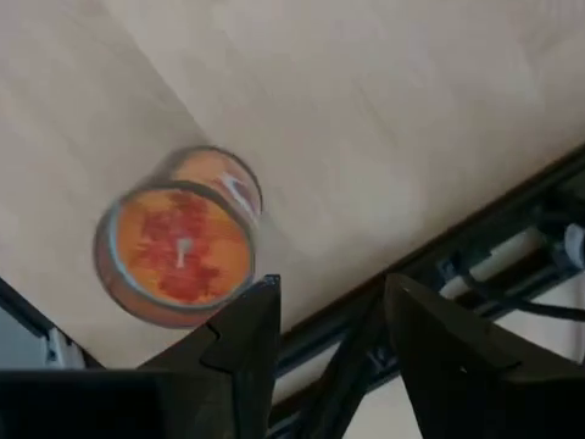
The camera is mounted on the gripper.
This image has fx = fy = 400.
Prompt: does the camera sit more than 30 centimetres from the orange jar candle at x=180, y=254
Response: No.

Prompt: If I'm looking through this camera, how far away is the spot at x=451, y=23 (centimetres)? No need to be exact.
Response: Around 24 centimetres.

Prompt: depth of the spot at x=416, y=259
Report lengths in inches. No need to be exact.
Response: Its depth is about 11 inches.

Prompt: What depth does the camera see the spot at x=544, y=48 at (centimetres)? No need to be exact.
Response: 25 centimetres from the camera.

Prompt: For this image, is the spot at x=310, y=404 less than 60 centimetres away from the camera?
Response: Yes.

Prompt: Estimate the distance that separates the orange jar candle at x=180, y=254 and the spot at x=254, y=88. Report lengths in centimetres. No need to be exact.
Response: roughly 12 centimetres

